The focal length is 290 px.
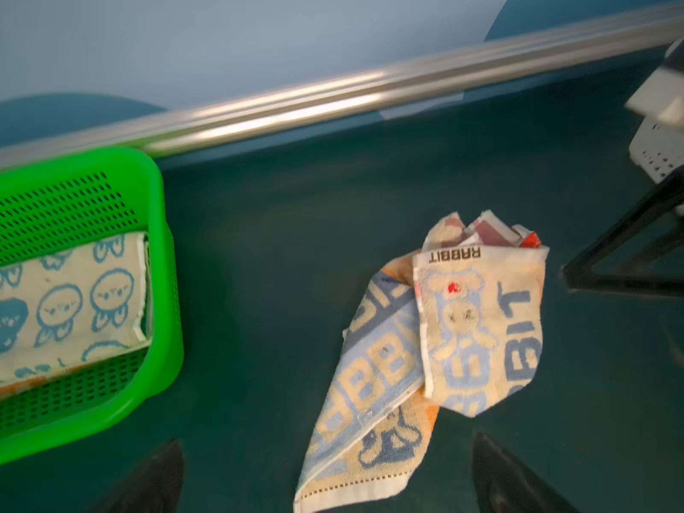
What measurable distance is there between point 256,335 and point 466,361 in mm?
207

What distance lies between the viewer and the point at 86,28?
0.278m

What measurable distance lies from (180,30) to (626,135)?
22.06 inches

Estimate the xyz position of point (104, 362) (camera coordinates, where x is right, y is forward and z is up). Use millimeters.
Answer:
(-248, 281, -103)

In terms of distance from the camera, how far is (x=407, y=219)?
357 millimetres

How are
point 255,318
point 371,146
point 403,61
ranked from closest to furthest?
point 255,318 < point 403,61 < point 371,146

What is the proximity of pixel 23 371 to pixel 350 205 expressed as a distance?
0.370m

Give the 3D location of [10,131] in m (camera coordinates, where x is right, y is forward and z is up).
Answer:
(-0.407, 0.331, 0.144)

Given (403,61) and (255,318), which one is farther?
(403,61)

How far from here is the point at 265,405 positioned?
27.3 cm

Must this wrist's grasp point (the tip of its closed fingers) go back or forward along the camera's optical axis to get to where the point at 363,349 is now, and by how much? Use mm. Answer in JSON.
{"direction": "forward", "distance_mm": 191}

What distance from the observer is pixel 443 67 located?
1.173 ft

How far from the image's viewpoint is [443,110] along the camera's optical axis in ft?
1.422

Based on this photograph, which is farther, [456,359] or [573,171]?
[573,171]

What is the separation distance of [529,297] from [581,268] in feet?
0.306

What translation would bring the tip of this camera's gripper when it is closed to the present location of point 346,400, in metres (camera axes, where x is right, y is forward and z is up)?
(0.010, 0.178, -0.075)

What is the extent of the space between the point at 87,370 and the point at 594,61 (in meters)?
0.698

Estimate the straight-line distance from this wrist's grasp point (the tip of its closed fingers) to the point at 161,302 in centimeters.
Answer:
18.4

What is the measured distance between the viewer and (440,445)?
260 millimetres

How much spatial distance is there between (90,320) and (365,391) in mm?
281

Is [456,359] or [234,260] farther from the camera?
[234,260]

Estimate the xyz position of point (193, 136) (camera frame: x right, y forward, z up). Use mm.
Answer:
(-178, 335, 133)

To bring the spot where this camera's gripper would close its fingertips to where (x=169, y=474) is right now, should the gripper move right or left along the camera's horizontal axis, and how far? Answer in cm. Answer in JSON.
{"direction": "left", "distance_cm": 4.4}

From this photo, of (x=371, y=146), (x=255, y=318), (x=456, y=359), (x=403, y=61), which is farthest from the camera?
(x=371, y=146)

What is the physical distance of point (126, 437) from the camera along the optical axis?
259 mm

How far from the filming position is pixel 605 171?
1.263 ft

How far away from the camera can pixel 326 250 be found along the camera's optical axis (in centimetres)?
34.1
